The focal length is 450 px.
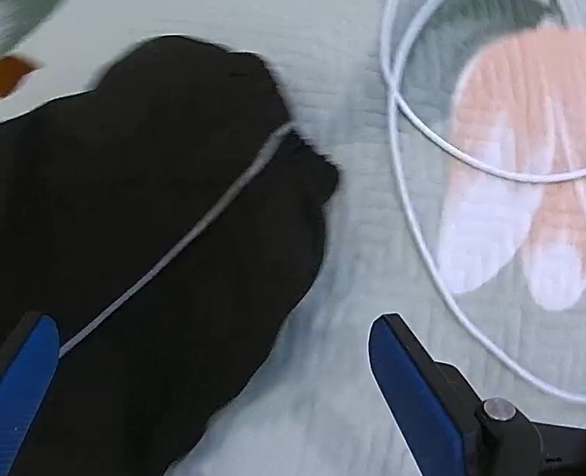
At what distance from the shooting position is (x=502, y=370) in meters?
0.220

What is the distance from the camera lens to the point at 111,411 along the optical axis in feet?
0.622

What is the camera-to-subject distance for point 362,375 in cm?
22.9

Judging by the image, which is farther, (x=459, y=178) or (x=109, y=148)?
(x=459, y=178)

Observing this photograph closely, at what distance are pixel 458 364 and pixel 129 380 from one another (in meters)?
0.166

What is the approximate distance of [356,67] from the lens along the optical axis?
9.83 inches

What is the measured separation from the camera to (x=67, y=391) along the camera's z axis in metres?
0.180

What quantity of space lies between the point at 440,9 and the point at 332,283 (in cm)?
18.0

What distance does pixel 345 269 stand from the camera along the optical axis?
0.237m

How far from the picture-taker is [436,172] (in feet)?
0.779

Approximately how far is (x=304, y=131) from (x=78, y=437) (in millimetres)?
199

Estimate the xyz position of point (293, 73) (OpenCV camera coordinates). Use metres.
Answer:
(0.002, -0.096, 0.254)

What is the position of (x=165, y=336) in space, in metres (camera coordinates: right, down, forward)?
(-0.058, 0.046, 0.200)

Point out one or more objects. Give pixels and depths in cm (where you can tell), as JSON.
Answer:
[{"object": "white cable", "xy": [512, 89]}, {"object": "sleeve", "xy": [108, 236], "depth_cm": 19.1}, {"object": "bedspread", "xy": [291, 441], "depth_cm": 22.8}]

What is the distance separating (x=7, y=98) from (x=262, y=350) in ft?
0.849

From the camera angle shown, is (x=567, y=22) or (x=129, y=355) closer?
(x=129, y=355)

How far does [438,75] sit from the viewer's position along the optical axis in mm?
243
